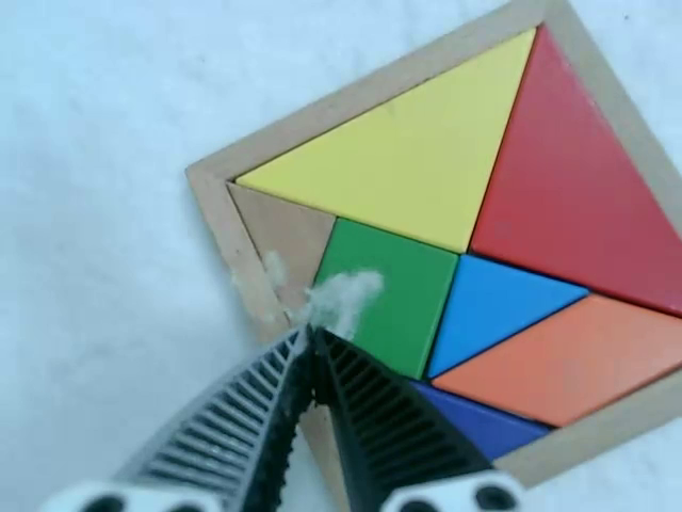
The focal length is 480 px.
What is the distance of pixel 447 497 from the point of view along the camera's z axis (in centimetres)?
7.2

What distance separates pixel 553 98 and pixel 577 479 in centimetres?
10.3

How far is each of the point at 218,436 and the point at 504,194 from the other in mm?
94

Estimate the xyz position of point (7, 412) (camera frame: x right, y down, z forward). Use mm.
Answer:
(-102, 47, 147)

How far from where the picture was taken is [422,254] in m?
0.131

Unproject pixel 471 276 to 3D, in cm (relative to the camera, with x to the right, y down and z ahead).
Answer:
(3.5, 0.5, 12.9)

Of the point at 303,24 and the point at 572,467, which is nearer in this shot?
the point at 572,467

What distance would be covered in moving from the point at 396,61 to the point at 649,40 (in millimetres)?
72

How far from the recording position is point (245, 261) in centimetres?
13.8

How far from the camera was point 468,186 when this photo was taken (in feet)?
0.436

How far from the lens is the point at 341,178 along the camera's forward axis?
138 millimetres

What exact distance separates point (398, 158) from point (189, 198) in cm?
6.5

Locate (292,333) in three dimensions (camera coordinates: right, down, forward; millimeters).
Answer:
(-12, 19, 121)

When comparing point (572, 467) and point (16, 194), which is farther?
point (16, 194)

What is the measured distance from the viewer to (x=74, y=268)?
0.151 metres

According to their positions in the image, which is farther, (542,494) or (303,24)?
(303,24)

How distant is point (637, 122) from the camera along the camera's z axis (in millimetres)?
131

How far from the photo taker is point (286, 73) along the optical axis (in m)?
0.151

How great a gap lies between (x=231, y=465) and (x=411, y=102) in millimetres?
105

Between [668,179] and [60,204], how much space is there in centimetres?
17.9

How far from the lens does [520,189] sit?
5.19 inches
